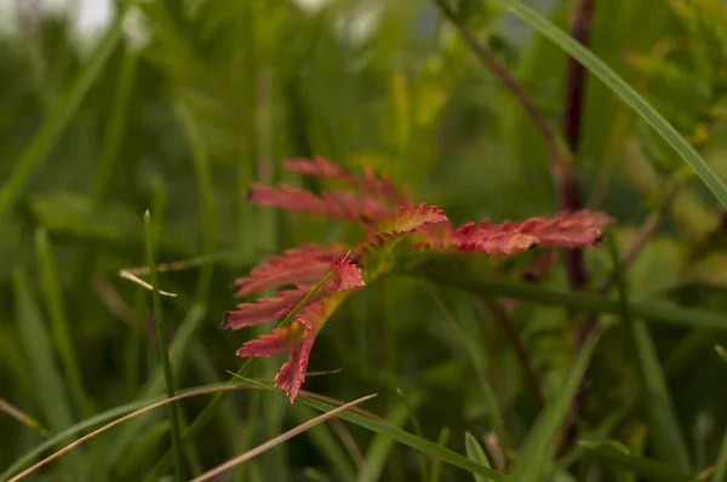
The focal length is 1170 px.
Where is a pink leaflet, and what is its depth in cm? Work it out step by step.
Location: (318, 204)
Endpoints: (247, 194), (385, 210)
Span in the image = √((385 − 247)² + (210 − 194)²) = 139 px
Physical span ≈ 2.5 cm
Distance = focal length × physical span / span in the image = 1170 × 2.5 / 139 = 21.0 cm
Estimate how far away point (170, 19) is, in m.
0.298
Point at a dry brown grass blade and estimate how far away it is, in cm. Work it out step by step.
Location: (143, 282)
Endpoints: (119, 271), (175, 297)
Span in the image = √((175 − 119)² + (297 − 271)²) = 62 px
Physical span ≈ 1.1 cm
Distance = focal length × physical span / span in the image = 1170 × 1.1 / 62 = 20.8 cm
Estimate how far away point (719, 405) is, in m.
0.258
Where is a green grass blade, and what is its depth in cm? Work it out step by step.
Location: (651, 379)
Endpoints: (607, 236), (682, 469)
Span in the image = √((682 − 607)² + (469 − 236)²) = 245 px
Physical span ≈ 4.6 cm
Distance = focal length × physical span / span in the image = 1170 × 4.6 / 245 = 22.0 cm
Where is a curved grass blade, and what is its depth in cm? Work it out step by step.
Location: (59, 320)
Endpoints: (38, 228), (84, 414)
Span in the image = √((84 − 38)² + (414 − 228)²) = 192 px
Physical span ≈ 3.9 cm
Distance = focal length × physical span / span in the image = 1170 × 3.9 / 192 = 23.8 cm
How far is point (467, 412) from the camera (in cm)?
25.1
